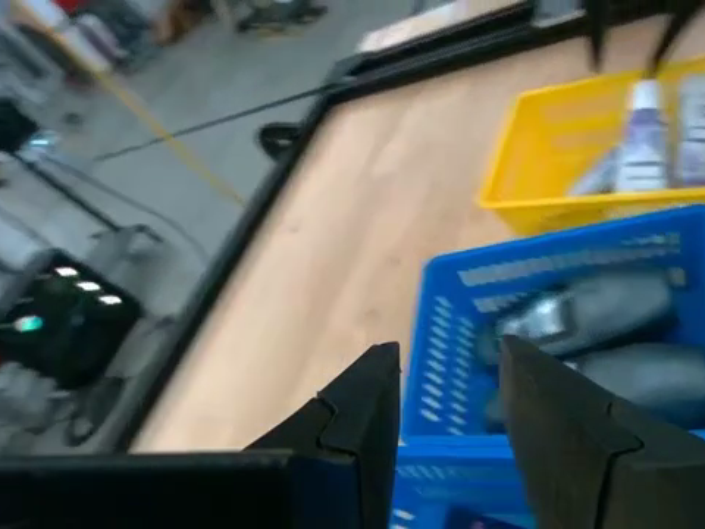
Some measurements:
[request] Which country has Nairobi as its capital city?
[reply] Kenya
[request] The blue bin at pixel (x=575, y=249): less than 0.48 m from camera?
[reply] yes
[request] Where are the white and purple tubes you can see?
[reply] In the yellow basket
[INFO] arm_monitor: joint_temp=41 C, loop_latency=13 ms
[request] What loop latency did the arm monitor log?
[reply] The logged loop latency was 13 ms.
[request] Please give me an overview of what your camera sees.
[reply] I see a light wooden tabletop with a dark edge, holding a blue basket with grey objects in it and a yellow basket with tubes in it. My dark gripper fingers are in the foreground. Beyond the table is a blurry grey floor with cables and some equipment.
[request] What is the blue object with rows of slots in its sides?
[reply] It is a plastic basket.
